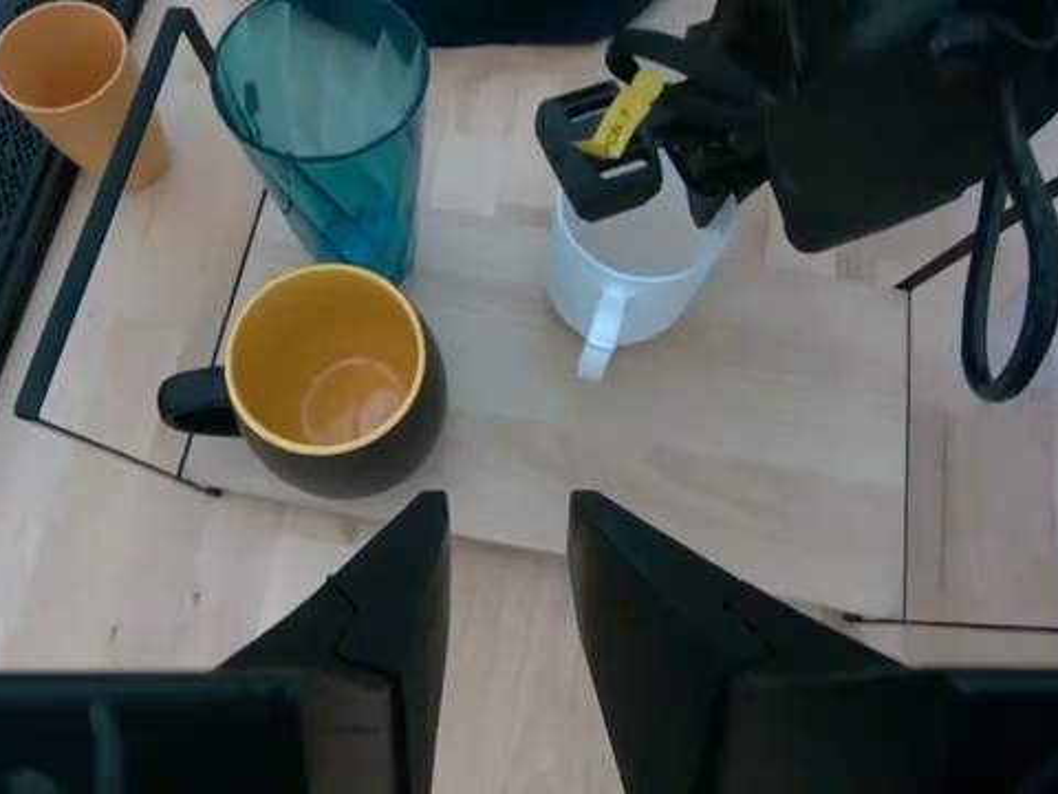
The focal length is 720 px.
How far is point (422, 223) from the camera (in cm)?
45.0
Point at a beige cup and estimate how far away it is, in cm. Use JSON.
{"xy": [60, 58], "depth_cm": 44.5}
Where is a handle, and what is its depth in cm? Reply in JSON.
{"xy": [192, 409], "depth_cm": 32.6}
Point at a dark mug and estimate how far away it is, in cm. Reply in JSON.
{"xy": [325, 387], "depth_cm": 40.3}
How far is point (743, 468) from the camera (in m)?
0.401
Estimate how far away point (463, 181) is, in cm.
50.9
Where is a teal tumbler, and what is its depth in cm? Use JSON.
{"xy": [320, 69], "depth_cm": 34.0}
